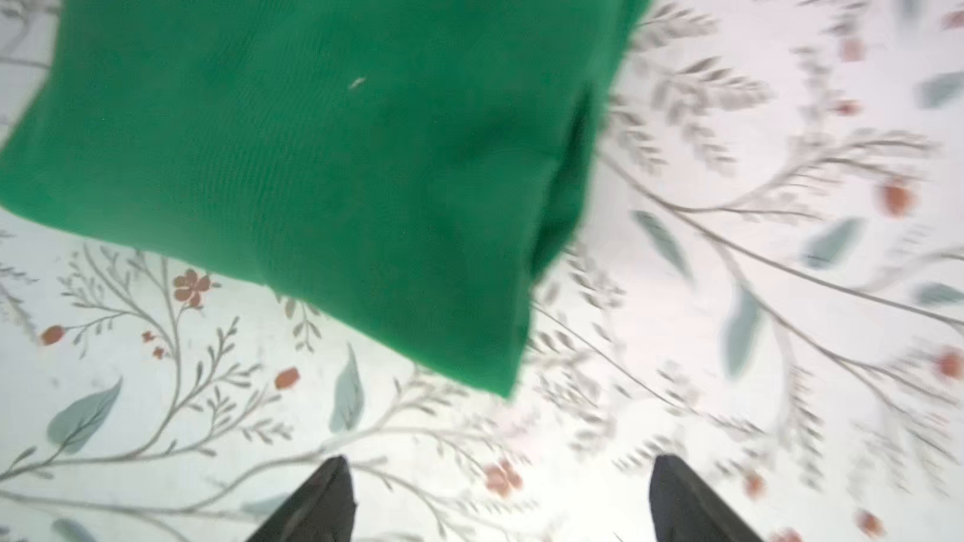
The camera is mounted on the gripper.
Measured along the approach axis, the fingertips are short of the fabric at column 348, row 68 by 6.4 centimeters.
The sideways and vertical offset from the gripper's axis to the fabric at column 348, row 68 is 4.4 centimeters to the left and 8.0 centimeters up.
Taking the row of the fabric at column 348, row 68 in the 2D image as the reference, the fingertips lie below it.
